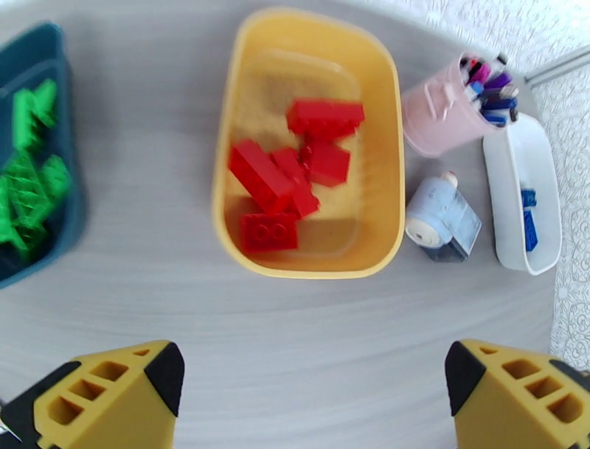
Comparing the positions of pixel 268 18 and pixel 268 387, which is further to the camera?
pixel 268 387

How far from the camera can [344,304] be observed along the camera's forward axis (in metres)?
0.315

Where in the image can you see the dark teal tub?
(71,148)

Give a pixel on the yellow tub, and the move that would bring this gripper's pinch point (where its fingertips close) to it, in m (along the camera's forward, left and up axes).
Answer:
(223,170), offset (0.132, 0.062, 0.084)

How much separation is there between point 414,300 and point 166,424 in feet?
1.076

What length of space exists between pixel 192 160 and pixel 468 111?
272mm

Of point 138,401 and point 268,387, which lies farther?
point 268,387

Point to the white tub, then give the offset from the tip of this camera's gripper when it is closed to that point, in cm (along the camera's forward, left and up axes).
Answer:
(527, 266), offset (26.2, -32.0, -2.0)

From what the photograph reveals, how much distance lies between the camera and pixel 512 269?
0.395 meters

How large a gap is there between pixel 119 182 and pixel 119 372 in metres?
0.228

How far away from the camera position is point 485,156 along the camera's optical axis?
410 mm

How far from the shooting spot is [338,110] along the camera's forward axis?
26.7cm

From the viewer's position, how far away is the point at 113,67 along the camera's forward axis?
25.1 centimetres

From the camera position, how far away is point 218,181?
0.219 meters

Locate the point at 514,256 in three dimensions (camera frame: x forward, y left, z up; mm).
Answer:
(371, -307, -55)

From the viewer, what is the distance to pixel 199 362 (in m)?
0.256

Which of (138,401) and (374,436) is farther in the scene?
(374,436)

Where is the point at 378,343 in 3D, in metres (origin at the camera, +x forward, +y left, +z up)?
(0.325, -0.084, -0.141)

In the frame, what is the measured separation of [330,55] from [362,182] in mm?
148

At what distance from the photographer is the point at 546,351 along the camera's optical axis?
1.596 ft
